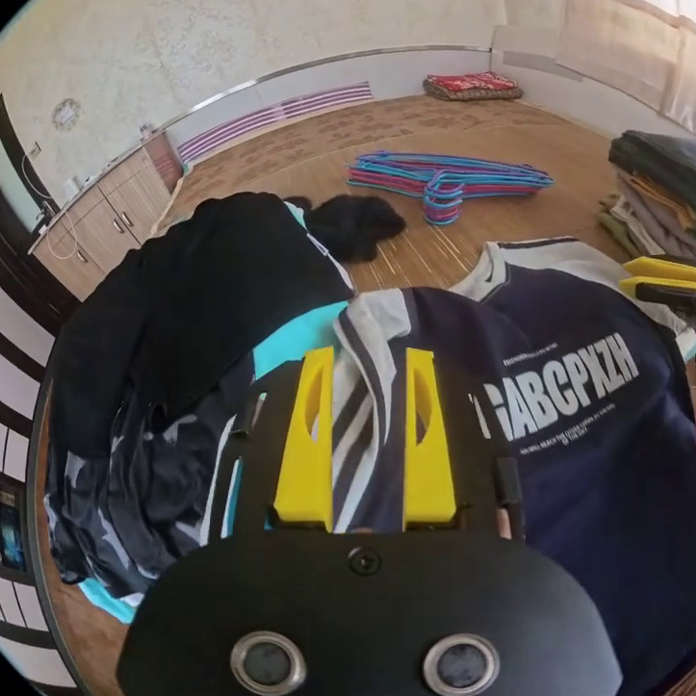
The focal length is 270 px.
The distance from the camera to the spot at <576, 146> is 65.0 cm.
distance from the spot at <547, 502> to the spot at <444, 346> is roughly 20.9 cm
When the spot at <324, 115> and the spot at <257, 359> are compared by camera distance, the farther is the spot at <324, 115>.
